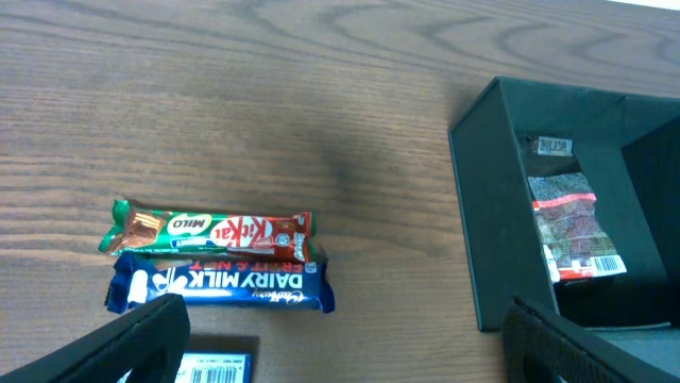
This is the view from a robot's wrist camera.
- Does the KitKat bar at (154, 229) appear on the left or right relative to the tool tip?
- Left
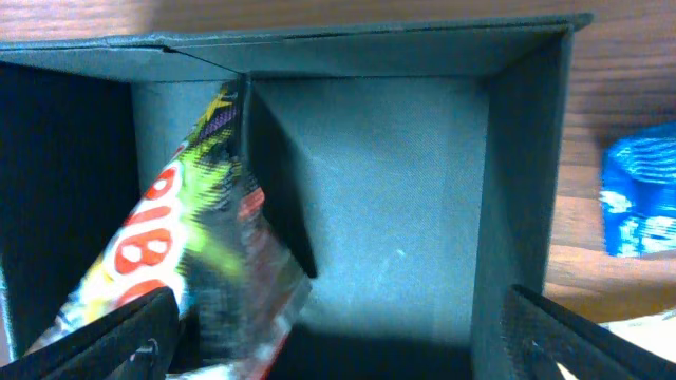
- Does the small blue packet at (639, 163) appear on the left or right relative to the tool tip?
- Right
